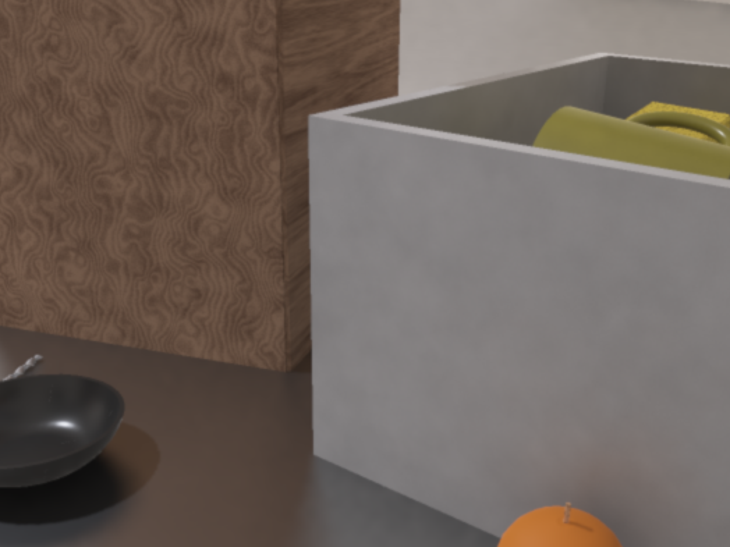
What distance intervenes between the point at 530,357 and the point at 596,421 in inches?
1.80

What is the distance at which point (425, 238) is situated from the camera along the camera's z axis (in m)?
0.481

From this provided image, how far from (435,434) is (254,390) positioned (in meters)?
0.196

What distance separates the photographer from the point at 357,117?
1.714 ft

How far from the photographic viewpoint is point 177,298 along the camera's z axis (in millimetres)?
706

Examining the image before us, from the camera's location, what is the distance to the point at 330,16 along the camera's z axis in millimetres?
689

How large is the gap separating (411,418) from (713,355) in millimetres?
185

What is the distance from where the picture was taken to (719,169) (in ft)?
1.590

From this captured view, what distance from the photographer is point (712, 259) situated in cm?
38.7

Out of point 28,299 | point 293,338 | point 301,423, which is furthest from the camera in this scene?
point 28,299

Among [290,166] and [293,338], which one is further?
[293,338]

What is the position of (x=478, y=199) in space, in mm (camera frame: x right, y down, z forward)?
(57, -37, 454)

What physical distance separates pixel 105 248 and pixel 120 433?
0.168m

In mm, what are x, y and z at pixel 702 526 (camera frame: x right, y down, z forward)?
(160, 120, 424)

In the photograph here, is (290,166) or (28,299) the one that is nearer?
(290,166)

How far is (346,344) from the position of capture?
540 mm

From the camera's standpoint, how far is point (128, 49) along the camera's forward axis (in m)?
0.647

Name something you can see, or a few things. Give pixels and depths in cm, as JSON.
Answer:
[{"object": "bowl", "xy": [24, 429], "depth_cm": 60.4}]
